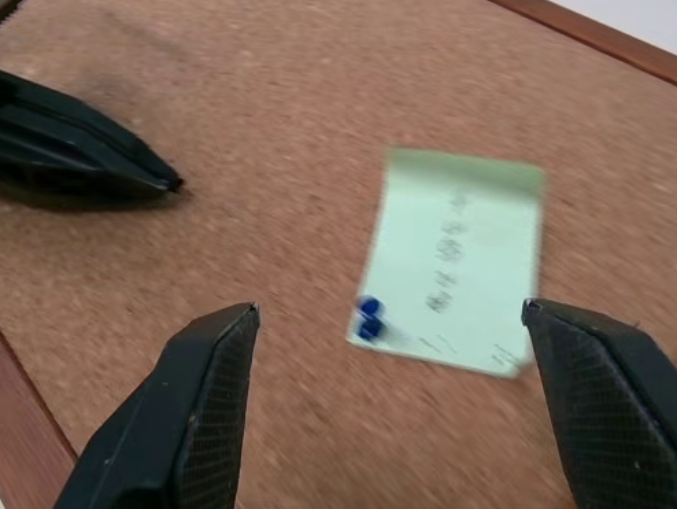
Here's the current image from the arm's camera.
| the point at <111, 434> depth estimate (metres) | 0.065 |
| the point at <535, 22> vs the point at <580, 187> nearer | point at <580, 187> |
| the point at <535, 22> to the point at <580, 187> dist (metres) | 0.124 |
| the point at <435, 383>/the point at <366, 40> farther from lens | point at <366, 40> |
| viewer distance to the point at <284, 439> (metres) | 0.150 |
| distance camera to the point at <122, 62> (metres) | 0.266 |
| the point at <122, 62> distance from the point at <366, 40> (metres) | 0.123 |
